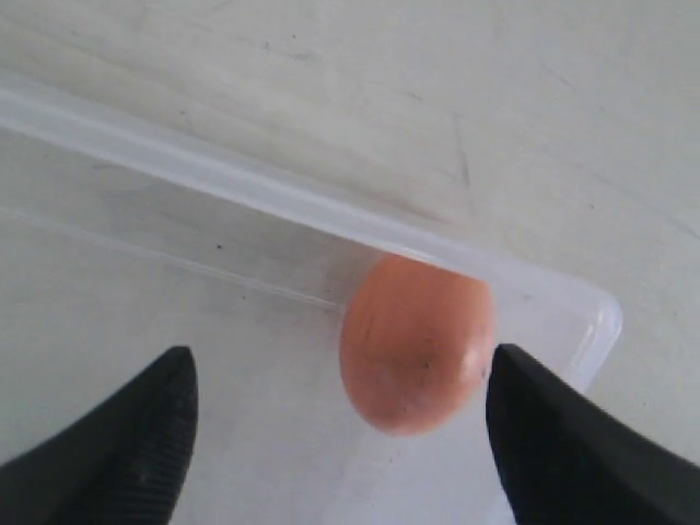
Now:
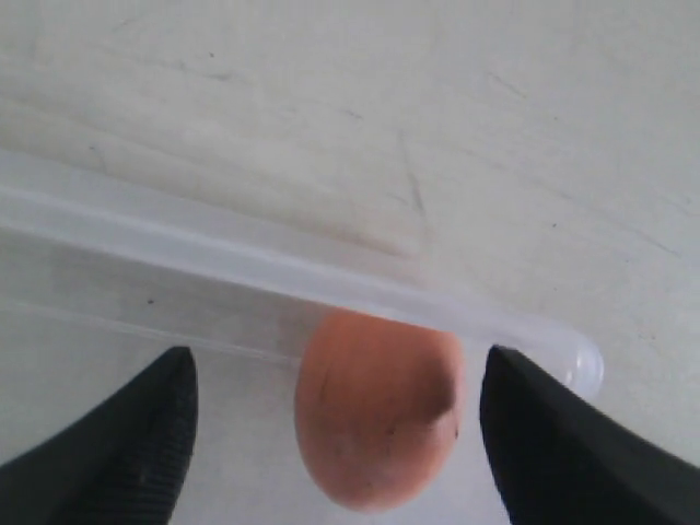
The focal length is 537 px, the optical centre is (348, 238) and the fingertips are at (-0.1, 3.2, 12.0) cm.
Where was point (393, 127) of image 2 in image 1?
[448, 109]
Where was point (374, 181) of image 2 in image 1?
[426, 156]
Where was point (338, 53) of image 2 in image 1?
[405, 40]
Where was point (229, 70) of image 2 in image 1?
[307, 51]
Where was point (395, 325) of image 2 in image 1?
[438, 277]
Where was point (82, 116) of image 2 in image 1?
[176, 84]
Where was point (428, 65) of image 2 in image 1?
[487, 56]
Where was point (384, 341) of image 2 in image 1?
[428, 290]
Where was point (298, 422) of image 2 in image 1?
[342, 358]
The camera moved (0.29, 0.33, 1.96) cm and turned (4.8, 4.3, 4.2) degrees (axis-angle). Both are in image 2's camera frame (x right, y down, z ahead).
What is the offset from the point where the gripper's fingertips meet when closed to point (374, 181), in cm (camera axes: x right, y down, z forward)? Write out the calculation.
In image 1: (426, 156)
Lens distortion: small, but the shift is too small to rely on once the turn is undone
Depth by eye ≈ 15.6 cm
Right of the camera = (x − centre x) × depth / focal length = (374 − 348) × 15.6 / 537 = 0.8 cm
Down from the camera = (y − centre y) × depth / focal length = (181 − 238) × 15.6 / 537 = -1.7 cm
From the fingertips = (right, down, depth) − fingertips = (0.8, -1.7, 15.6) − (-0.1, 3.2, 12.0) = (0.9, -4.9, 3.6) cm
Between the fingers? no
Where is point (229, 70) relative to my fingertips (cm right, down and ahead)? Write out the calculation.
In image 1: (307, 51)
Lens distortion: small
With the camera's turn undone = (307, 51) rotated by (-4.8, -4.3, -4.2) degrees = (256, 103)
Disparity in y = 103 − 70 = 33 px
Pixels from centre = 103 − 238 = -135 px
Depth = (focal length × move down − pixels from centre × move ahead) / disparity = (537 × 0.33 − (-135) × 1.96) / 33 = (177.21 − (-264.6)) / 33 = 441.81 / 33 = 13.4 cm
Right of the camera = (x − centre x) × depth / focal length = (229 − 348) × 13.4 / 537 = -3.0 cm
Down from the camera = (y − centre y) × depth / focal length = (70 − 238) × 13.4 / 537 = -4.2 cm
From the fingertips = (right, down, depth) − fingertips = (-3.0, -4.2, 13.4) − (-0.1, 3.2, 12.0) = (-2.9, -7.4, 1.4) cm
Between the fingers? no
